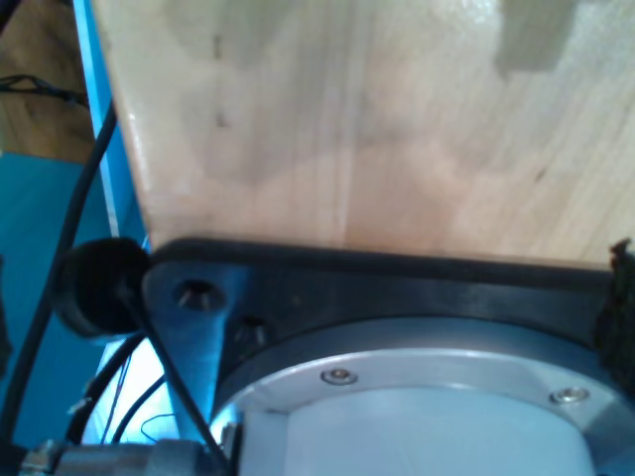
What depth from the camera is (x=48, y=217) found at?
111.6cm

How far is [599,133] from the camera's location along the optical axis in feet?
0.352

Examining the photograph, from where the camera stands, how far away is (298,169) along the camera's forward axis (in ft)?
0.384

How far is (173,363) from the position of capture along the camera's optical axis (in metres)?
0.142

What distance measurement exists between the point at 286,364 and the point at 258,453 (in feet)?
0.082

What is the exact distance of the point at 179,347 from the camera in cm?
15.2

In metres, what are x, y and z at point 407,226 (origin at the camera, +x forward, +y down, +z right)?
(0.127, -0.003, 0.019)

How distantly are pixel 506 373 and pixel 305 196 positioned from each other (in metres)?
0.061

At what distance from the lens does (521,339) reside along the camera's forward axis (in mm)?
132

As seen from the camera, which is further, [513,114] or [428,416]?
[428,416]

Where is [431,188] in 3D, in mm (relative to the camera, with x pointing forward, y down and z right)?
(119, -10, 23)

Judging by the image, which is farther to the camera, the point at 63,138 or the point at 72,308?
the point at 63,138

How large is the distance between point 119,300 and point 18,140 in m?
1.205

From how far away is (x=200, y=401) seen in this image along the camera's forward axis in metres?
0.164

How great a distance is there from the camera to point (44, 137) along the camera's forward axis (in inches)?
46.91

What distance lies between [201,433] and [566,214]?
0.097 m

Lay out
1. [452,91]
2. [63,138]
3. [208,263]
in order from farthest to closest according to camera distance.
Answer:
[63,138] > [208,263] > [452,91]

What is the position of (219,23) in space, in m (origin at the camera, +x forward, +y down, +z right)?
(0.096, -0.035, -0.015)

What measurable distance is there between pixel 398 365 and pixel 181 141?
0.068m

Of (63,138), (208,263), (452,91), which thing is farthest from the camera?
(63,138)

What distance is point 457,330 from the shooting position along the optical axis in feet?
0.428

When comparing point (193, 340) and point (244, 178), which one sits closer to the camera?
point (244, 178)

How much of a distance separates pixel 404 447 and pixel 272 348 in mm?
37
